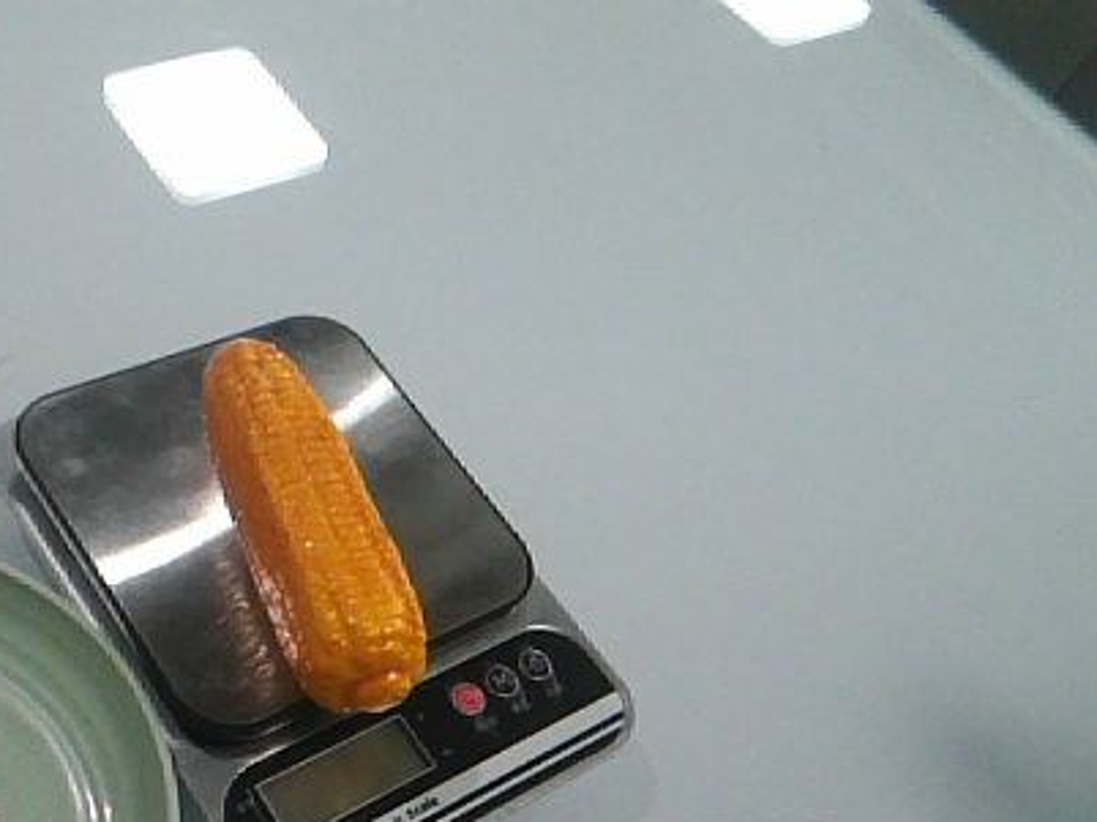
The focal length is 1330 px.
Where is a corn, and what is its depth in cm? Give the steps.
Position in the image: (323, 558)
Opposite edges: (248, 547), (372, 499)
Size in the image = sqrt((372 - 248)^2 + (547 - 499)^2) = 133 px
Physical size ≈ 4.0 cm
Distance from the camera = focal length * physical size / size in the image = 1330 * 4.0 / 133 = 40.0 cm
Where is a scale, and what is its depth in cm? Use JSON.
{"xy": [323, 804], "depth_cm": 39.9}
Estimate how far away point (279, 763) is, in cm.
40.3
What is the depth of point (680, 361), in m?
0.58
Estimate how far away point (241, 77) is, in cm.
63.6
